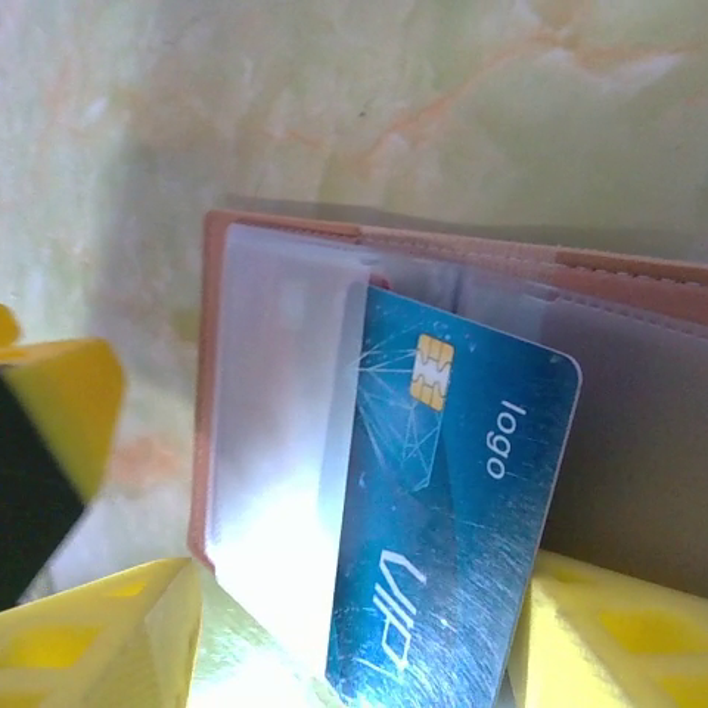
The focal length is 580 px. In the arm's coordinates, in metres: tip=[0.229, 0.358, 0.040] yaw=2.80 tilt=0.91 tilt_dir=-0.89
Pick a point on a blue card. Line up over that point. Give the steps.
Blue card: pixel (435, 502)
Going straight down, the gripper lands at: (406, 557)
Error right in the image: about 0.008 m
Error up in the image: about 0.011 m
Image right, in the arm's axes = (cos(yaw), sin(yaw)) = (cos(2.80), sin(2.80)) = (-0.942, 0.335)
Image up, in the arm's axes = (-sin(yaw), cos(yaw)) = (-0.335, -0.942)
Move = error right * image right + error up * image up = 0.008 * (-0.942, 0.335) + 0.011 * (-0.335, -0.942) = (-0.011, -0.008) m
Target = tip + move = (0.229, 0.358) + (-0.011, -0.008) = (0.218, 0.350) m
Distance to move = sqrt((-0.011)^2 + (-0.008)^2) = 0.014 m
Already lined up (within 0.02 m)? 0.014 < 0.02, so yes
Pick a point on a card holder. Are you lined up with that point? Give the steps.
Card holder: pixel (688, 295)
Going straight down, the gripper lands at: (406, 557)
Error right in the image: about 0.042 m
Error up in the image: about 0.044 m
Image right, in the arm's axes = (cos(yaw), sin(yaw)) = (cos(2.80), sin(2.80)) = (-0.942, 0.335)
Image up, in the arm's axes = (-sin(yaw), cos(yaw)) = (-0.335, -0.942)
Move = error right * image right + error up * image up = 0.042 * (-0.942, 0.335) + 0.044 * (-0.335, -0.942) = (-0.054, -0.027) m
Target = tip + move = (0.229, 0.358) + (-0.054, -0.027) = (0.175, 0.331) m
Distance to move = sqrt((-0.054)^2 + (-0.027)^2) = 0.060 m
Lined up (within 0.02 m)? 0.060 >= 0.02, so no
